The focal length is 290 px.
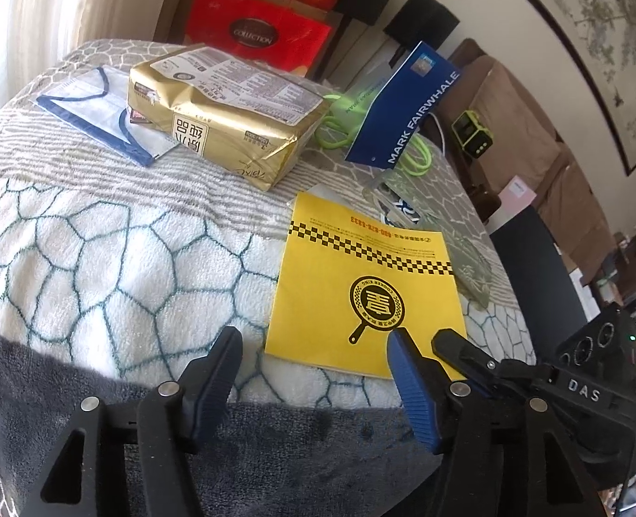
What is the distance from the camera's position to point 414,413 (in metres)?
0.08

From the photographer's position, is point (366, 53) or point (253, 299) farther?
point (366, 53)

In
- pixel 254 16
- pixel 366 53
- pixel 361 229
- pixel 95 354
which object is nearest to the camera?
pixel 95 354

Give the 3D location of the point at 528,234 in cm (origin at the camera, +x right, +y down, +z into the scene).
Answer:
(31.7, -3.6, 34.5)

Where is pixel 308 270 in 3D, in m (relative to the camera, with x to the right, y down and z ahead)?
(-0.005, 0.007, 0.161)

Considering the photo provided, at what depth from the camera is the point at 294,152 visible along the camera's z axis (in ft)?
0.53

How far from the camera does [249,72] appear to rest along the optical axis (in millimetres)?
184

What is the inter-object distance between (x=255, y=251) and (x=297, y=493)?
0.13 metres

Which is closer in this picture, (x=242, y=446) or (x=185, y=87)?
(x=242, y=446)

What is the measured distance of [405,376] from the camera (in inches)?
3.67

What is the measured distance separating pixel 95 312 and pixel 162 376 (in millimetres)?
42

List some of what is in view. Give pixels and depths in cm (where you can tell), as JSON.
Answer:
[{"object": "yellow booklet", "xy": [363, 285], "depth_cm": 17.1}, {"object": "packed face mask", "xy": [98, 109], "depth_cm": 15.8}, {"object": "patterned blanket", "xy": [84, 248], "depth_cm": 10.8}, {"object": "green cable", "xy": [340, 118]}, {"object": "gold foil package", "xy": [223, 114], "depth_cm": 14.2}]

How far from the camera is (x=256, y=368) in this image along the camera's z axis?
12.2 cm

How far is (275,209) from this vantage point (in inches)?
7.20

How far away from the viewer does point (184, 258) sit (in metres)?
0.13

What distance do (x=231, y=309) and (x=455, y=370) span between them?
0.13 metres

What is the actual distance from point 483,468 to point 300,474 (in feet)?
0.29

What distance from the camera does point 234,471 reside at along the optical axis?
0.09 meters
